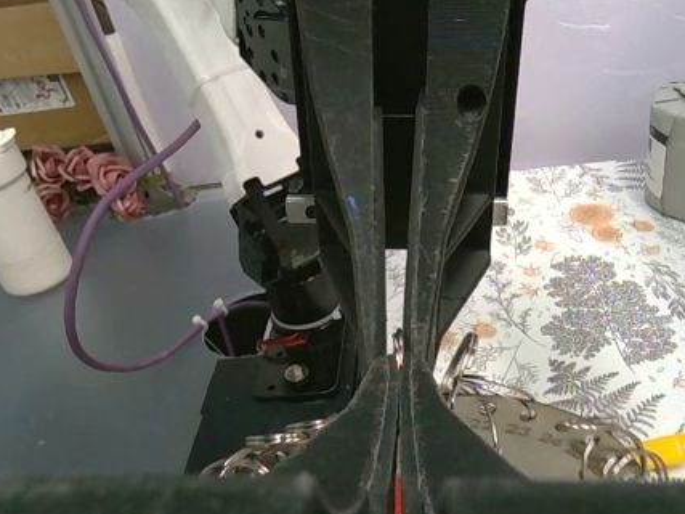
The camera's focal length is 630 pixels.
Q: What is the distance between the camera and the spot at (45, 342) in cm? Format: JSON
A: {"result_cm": 64.3}
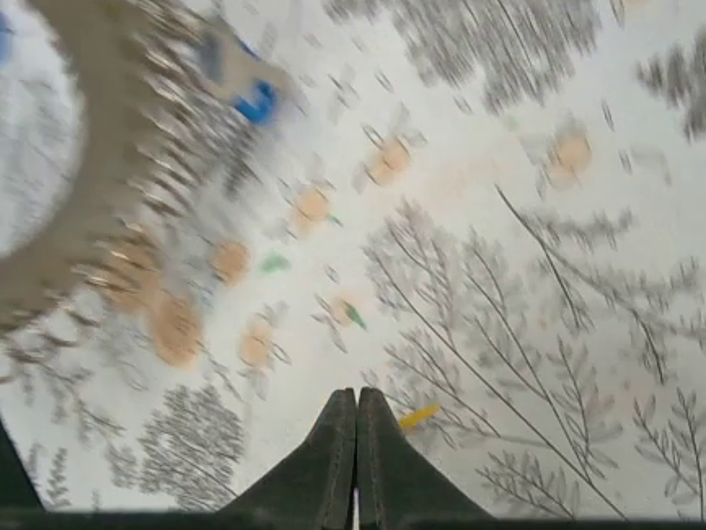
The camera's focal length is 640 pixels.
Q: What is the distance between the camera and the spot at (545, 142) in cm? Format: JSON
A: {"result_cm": 20.2}
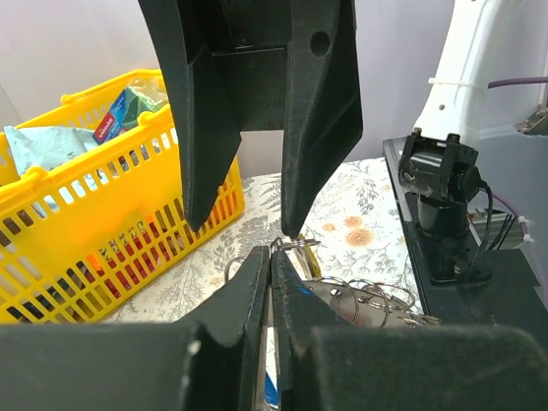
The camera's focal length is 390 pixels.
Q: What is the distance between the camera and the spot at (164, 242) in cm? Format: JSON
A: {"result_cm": 58.1}
